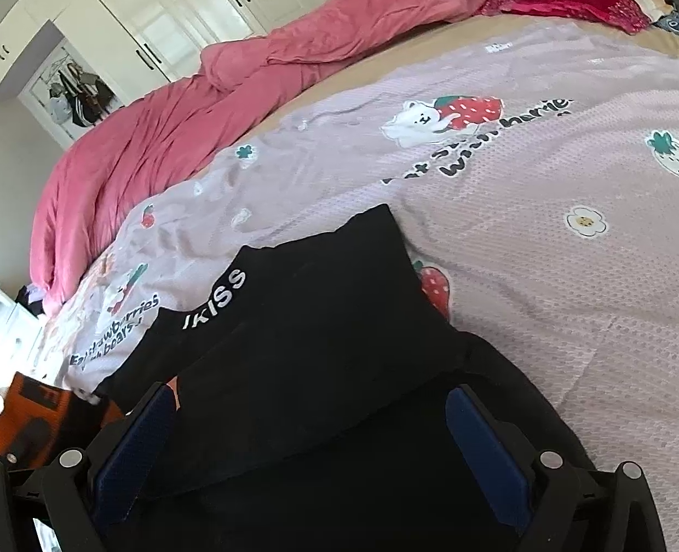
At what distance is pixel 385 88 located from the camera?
1.648ft

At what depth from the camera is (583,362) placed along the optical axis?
140 mm

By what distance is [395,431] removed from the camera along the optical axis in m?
0.164

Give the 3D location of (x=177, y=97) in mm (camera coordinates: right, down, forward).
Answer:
(-556, -646, 972)

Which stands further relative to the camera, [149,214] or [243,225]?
[149,214]

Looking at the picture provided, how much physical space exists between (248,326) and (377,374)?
0.137 meters

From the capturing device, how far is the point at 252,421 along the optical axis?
211mm

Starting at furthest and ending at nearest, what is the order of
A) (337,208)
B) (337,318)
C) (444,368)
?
1. (337,208)
2. (337,318)
3. (444,368)

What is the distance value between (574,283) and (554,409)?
0.275ft

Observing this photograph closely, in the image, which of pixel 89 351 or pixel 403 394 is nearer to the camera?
pixel 403 394

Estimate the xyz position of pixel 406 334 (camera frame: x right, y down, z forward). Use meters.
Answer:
(0.042, 0.036, 0.203)

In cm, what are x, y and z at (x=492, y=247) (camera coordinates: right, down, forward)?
(11.0, -2.1, 22.3)

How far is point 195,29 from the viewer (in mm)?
1817

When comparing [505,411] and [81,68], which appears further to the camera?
[81,68]

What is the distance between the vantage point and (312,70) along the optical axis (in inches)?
35.22

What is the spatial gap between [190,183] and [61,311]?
0.623 meters

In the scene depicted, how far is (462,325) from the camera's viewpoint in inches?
7.78

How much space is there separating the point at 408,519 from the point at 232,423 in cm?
14.2

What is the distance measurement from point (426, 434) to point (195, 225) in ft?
1.559

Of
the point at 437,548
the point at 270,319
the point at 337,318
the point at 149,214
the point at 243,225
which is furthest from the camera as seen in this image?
the point at 149,214

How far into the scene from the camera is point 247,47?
90.7cm

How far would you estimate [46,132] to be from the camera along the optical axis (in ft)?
7.095

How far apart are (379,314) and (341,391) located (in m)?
0.057
